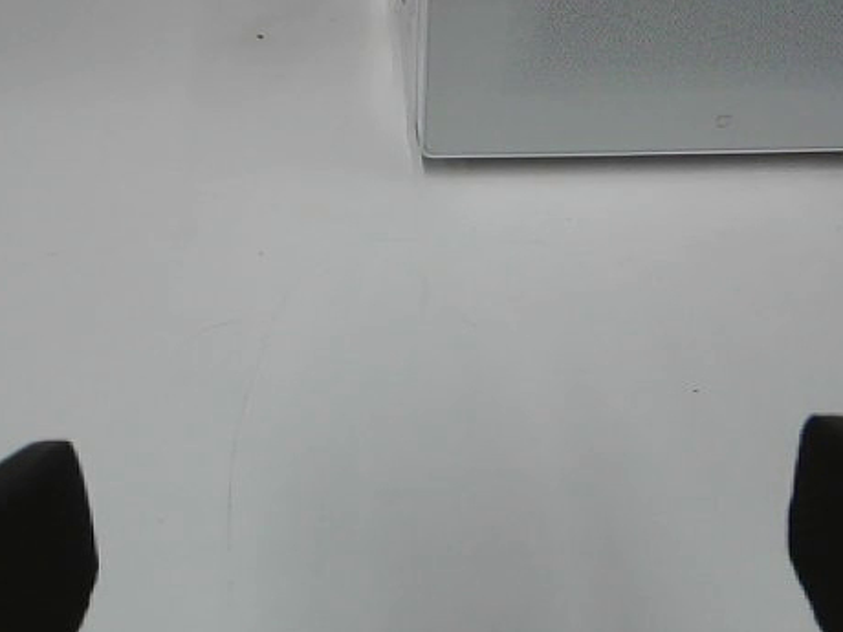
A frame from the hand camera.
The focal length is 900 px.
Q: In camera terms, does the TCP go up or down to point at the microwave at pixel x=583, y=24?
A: Up.
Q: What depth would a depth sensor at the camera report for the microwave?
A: 19.0 in.
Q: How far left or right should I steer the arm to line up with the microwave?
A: Right 3.1 in.
